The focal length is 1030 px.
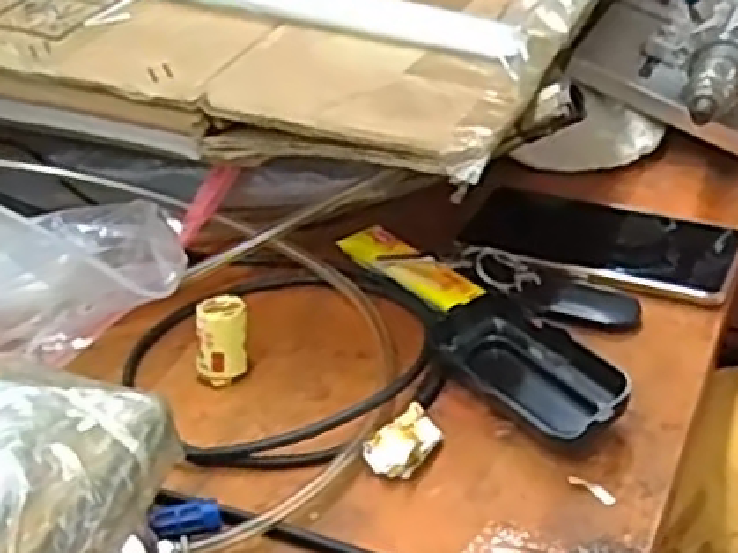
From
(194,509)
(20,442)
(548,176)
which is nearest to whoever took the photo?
(20,442)

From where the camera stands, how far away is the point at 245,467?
493mm

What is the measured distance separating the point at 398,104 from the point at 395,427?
158mm

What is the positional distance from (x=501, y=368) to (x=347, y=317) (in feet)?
0.323

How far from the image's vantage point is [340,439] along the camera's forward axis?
502 mm

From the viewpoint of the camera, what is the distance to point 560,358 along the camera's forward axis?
1.694ft

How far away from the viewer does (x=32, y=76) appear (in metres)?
0.579

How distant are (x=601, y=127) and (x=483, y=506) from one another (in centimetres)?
32.8

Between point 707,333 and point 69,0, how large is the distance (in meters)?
0.414

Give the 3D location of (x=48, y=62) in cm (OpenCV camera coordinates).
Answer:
(-17.2, -11.5, 58.3)

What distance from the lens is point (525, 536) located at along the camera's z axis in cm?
43.6

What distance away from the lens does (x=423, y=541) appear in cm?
44.5

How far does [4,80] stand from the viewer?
0.594 metres

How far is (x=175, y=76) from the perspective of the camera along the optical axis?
561 mm

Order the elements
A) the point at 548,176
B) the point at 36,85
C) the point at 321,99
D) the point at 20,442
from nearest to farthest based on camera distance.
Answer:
1. the point at 20,442
2. the point at 321,99
3. the point at 36,85
4. the point at 548,176

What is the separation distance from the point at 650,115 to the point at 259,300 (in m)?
0.297

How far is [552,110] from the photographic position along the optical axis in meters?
0.540

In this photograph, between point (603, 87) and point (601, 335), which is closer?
point (601, 335)

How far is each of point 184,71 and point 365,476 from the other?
238 mm

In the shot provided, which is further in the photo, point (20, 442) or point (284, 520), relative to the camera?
point (284, 520)

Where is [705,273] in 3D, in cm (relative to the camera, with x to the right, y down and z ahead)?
(22.7, -0.2, 68.5)

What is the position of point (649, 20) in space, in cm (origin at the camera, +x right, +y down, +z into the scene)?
(20.8, -19.0, 76.4)

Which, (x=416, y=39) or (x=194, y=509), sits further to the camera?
(x=416, y=39)
